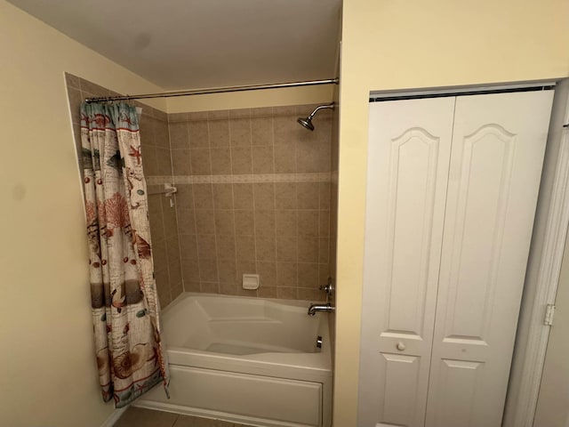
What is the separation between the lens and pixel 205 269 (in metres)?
2.23

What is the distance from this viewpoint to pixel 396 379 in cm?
115

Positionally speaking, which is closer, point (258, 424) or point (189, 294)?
point (258, 424)

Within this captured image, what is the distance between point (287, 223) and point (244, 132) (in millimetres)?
930

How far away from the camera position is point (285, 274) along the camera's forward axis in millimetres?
2117

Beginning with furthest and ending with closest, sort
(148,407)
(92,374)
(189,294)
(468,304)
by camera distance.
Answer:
1. (189,294)
2. (148,407)
3. (92,374)
4. (468,304)

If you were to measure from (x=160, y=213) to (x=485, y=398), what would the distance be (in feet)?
8.17

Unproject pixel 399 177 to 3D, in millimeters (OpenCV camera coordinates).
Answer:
(538, -168, 1003)

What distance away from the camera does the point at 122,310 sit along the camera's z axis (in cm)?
130

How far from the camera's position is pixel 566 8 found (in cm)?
80

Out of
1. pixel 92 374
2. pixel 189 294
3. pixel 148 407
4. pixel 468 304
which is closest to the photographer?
pixel 468 304

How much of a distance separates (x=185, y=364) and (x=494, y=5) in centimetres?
246

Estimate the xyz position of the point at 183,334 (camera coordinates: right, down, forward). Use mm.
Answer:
(-915, 1092, 1947)

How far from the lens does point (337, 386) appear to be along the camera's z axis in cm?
117

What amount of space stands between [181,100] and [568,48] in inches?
94.1

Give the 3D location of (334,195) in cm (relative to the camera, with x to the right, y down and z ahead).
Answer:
(31, -11, 132)

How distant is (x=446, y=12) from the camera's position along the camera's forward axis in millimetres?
844

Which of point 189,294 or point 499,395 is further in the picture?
point 189,294

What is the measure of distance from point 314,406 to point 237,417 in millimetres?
570

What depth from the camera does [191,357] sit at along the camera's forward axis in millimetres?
1475

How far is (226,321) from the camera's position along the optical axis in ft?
7.10

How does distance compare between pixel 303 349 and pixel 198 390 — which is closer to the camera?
pixel 198 390

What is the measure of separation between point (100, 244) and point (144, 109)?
44.2 inches
